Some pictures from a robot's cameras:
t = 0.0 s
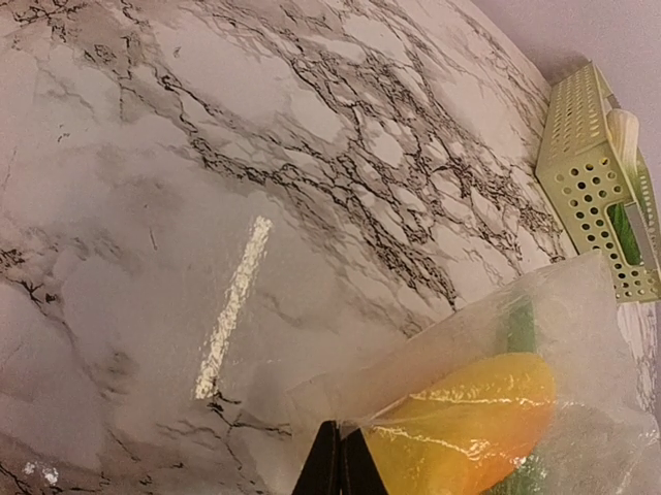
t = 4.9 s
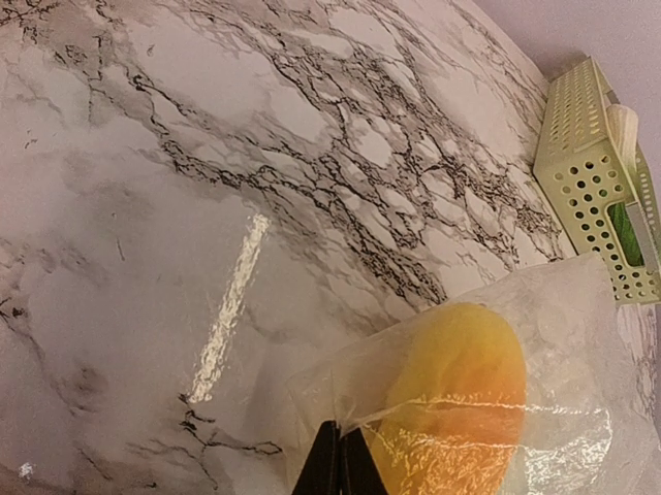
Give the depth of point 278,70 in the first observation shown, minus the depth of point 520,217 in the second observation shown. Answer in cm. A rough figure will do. -8
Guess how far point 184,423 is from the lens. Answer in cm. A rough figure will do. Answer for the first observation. 11
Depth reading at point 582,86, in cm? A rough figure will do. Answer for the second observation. 29
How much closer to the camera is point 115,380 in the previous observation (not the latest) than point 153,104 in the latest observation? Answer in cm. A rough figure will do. 2
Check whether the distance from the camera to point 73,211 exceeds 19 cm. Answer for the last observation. no
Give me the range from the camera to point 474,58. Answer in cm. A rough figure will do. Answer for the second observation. 28
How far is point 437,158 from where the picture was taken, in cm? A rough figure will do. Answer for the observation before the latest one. 21
